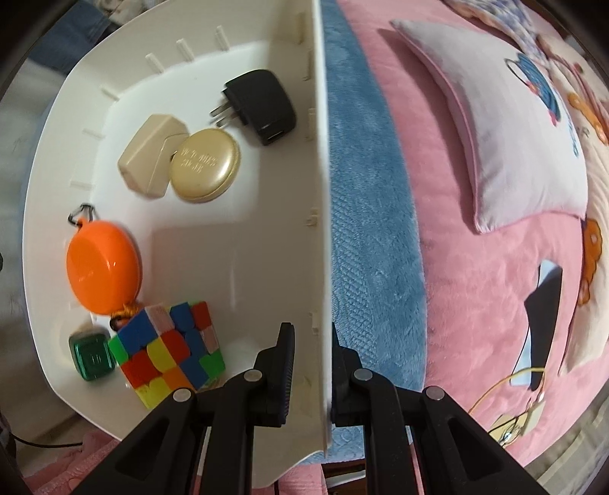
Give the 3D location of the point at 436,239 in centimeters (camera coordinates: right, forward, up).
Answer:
(17.6, 28.7, 4.0)

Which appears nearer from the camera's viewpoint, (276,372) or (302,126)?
(276,372)

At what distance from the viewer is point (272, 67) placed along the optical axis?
139mm

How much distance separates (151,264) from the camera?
157mm

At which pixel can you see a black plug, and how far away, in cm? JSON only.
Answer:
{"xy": [263, 104], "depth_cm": 12.1}

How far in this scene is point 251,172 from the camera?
148mm

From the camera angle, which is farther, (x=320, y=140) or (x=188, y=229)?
(x=188, y=229)

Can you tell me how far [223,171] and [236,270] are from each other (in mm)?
67

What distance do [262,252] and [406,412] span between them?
0.404ft

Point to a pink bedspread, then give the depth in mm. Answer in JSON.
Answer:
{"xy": [475, 304], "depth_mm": 287}

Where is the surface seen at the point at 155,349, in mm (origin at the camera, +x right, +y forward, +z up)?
(-85, 105, -45)

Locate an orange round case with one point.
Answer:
(102,262)

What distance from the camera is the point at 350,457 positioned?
6.34 inches

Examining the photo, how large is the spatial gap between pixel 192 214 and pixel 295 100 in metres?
0.114

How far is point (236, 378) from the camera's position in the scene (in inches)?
2.90

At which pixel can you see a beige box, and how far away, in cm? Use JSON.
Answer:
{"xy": [149, 160], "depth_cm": 12.0}

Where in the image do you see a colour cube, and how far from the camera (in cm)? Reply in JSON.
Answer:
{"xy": [167, 350], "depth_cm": 10.5}

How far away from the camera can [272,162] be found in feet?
0.480

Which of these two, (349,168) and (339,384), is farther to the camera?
(349,168)

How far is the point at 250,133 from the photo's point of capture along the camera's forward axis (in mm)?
145

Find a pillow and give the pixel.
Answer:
(513, 133)

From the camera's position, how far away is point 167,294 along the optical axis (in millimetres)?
158
